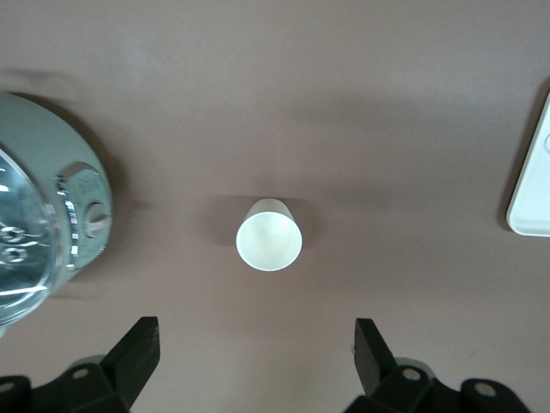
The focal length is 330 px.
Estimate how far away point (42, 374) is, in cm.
55.8
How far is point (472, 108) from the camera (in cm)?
42.5
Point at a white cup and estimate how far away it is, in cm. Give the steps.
Location: (268, 234)
Edges: (239, 251), (294, 221)
Size in pixels = √((294 − 239)² + (251 − 221)²) = 63 px
Real size ≈ 7.4 cm
Depth = focal length × real size / size in pixels = 330 × 7.4 / 63 = 38.8 cm
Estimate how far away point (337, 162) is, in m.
0.445
